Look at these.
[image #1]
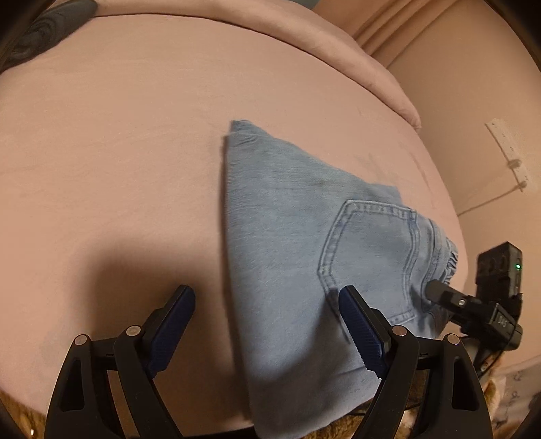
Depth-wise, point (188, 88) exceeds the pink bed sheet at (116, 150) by 59 millimetres.
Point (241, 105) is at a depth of 199 millimetres.
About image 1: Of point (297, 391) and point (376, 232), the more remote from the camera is point (376, 232).
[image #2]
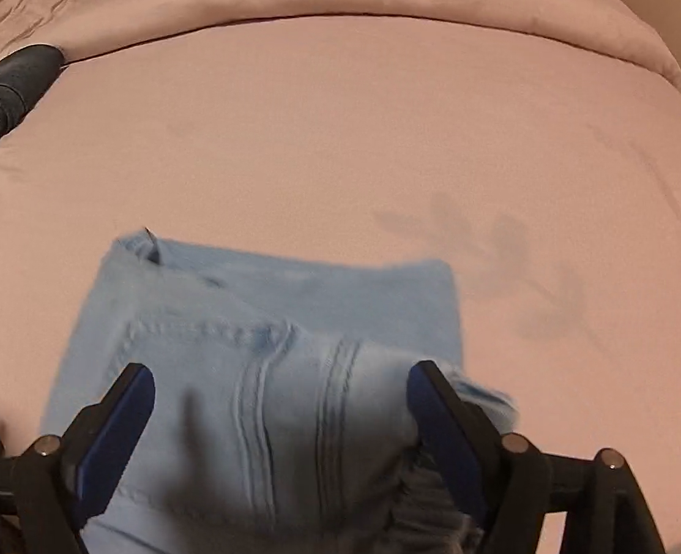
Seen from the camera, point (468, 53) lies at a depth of 389 millimetres.
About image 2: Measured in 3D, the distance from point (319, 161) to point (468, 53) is 277 millimetres.
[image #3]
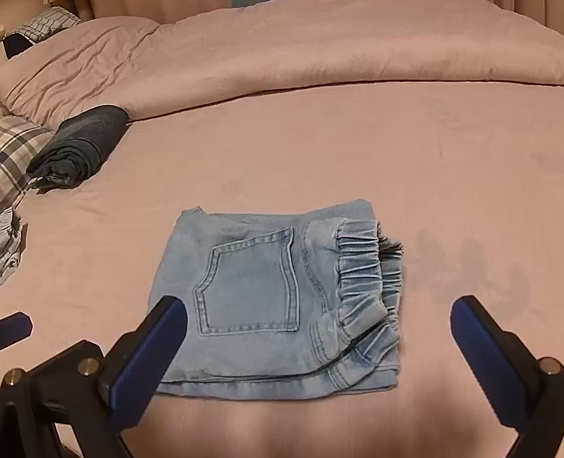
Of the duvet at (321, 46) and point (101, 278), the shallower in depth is point (101, 278).
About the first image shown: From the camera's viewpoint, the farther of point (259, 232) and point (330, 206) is point (330, 206).
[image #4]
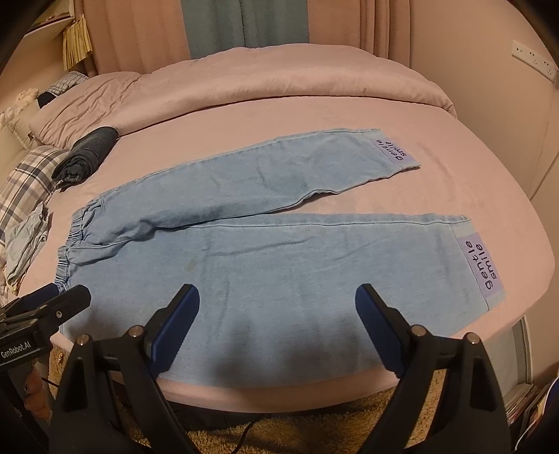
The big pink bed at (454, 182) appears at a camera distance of 263 millimetres.
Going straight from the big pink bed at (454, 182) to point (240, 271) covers 356 millimetres.
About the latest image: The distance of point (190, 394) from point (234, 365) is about 54 millimetres.
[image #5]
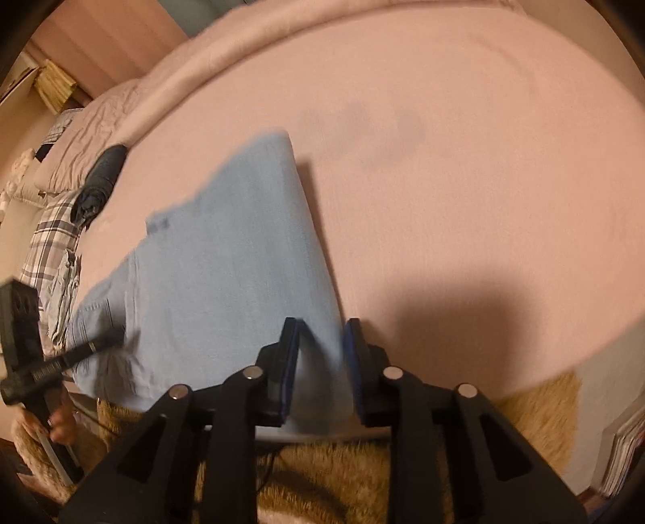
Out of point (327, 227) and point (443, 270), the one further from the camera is point (327, 227).
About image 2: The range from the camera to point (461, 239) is 242 millimetres.
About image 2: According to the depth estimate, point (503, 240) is 240 millimetres from the camera.
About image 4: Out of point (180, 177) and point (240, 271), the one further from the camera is point (180, 177).
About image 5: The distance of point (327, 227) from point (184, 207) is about 162 millimetres.
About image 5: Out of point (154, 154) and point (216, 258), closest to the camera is point (216, 258).
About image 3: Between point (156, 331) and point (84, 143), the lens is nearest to point (156, 331).
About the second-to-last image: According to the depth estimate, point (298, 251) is 212 millimetres from the camera.
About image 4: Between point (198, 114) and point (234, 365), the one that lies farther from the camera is point (198, 114).
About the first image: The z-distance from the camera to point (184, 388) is 80 millimetres.
